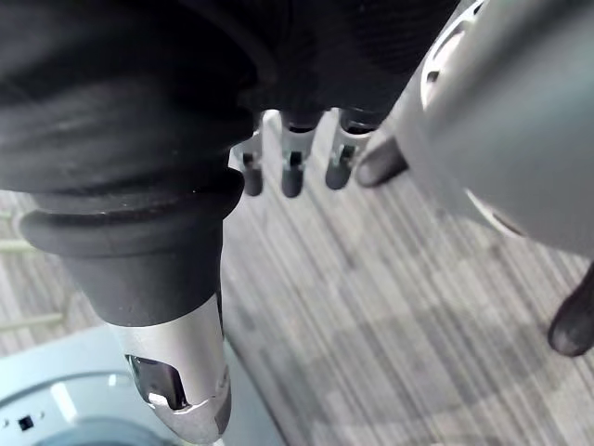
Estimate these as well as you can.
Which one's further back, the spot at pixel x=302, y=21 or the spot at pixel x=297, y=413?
The farther one is the spot at pixel x=297, y=413.
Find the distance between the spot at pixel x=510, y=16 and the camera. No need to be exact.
It's 137 mm away.
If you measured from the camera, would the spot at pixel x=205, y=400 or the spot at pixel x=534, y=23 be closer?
The spot at pixel x=205, y=400 is nearer.
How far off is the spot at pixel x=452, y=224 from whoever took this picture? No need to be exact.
The spot at pixel x=452, y=224 sits about 541 mm away.
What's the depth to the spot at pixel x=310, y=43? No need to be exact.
Somewhere near 63 mm.
